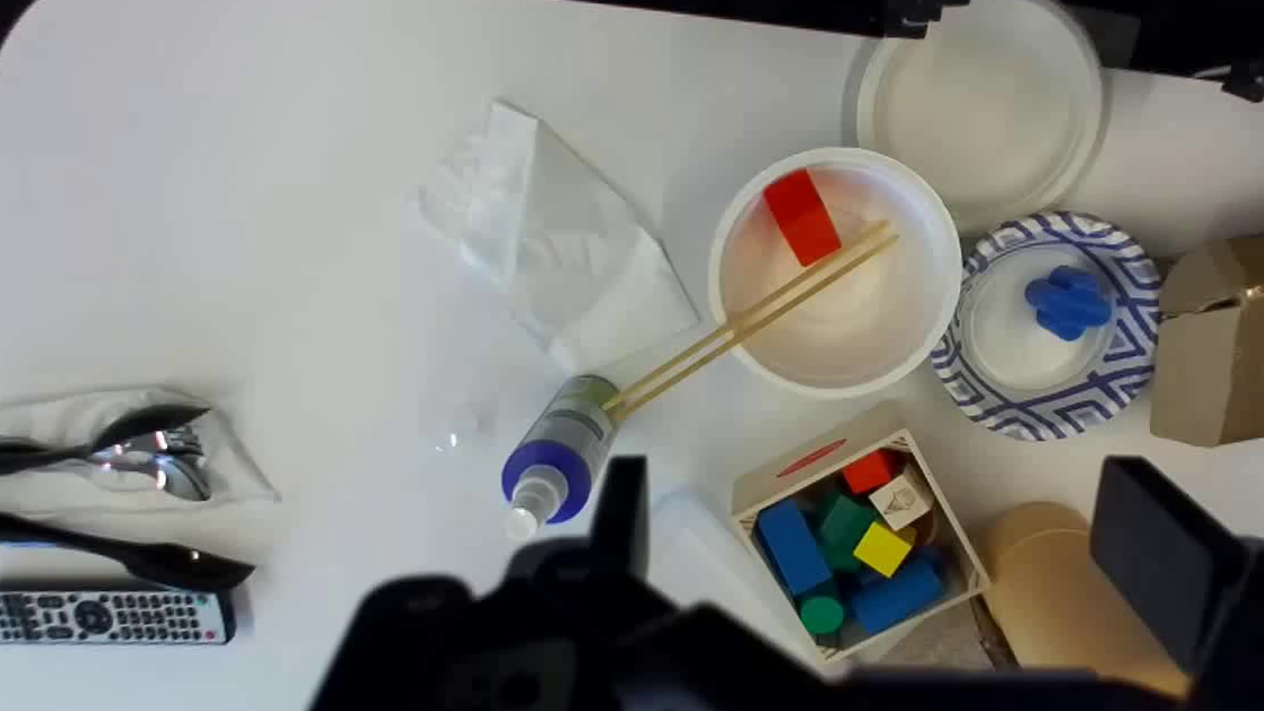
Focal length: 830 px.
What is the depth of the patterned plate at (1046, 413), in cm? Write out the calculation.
Physical size: about 15.0 cm
Edge pixels: (1015, 437), (1094, 217)
Size in the image = sqrt((1094 - 1015)^2 + (437 - 217)^2) = 234 px
Depth = focal length * physical size / size in the image = 830 * 15.0 / 234 = 53.2 cm
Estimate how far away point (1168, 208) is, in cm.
55.1
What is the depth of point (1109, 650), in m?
0.46
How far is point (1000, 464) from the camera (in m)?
0.61
